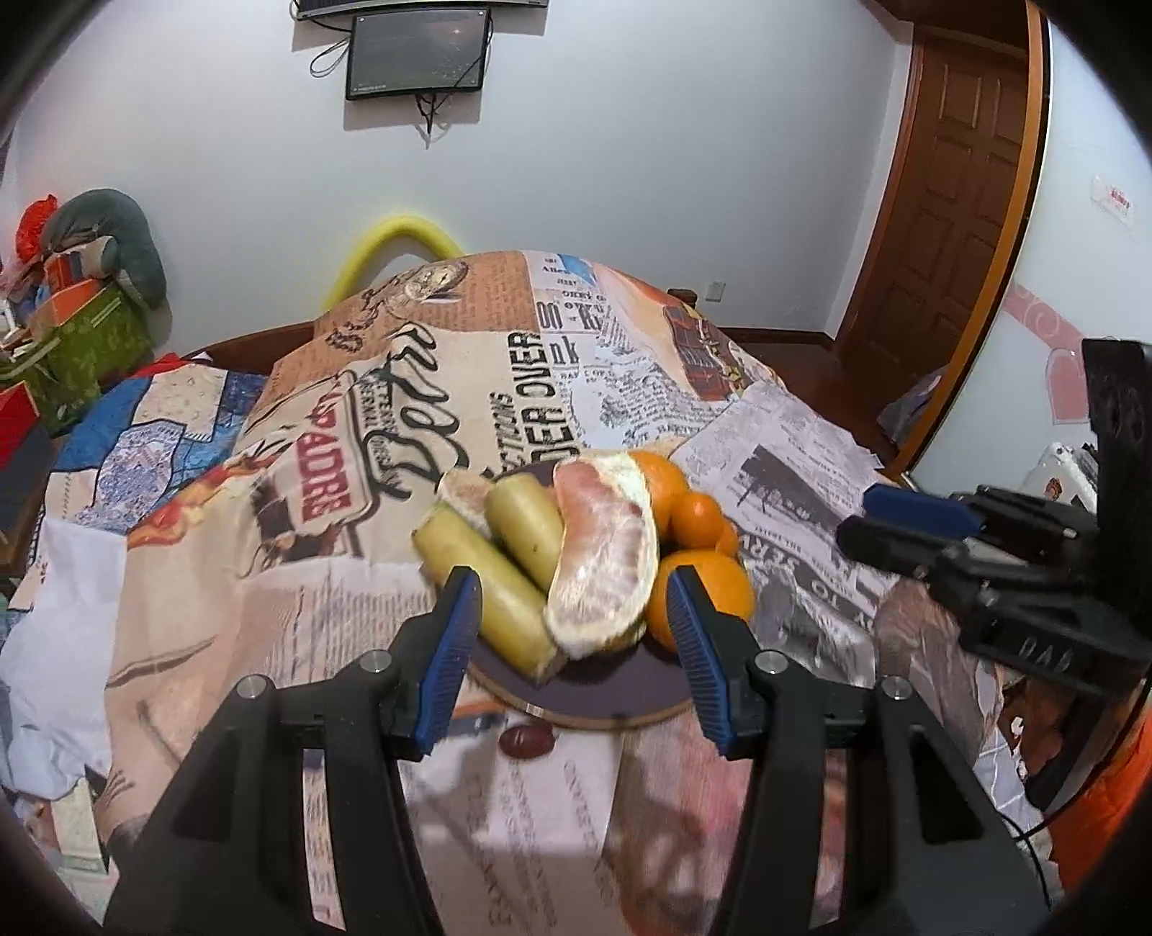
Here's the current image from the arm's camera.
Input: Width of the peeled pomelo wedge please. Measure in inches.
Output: 2.0 in.
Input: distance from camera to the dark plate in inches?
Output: 8.4 in.
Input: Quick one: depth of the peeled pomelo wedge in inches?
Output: 8.5 in.
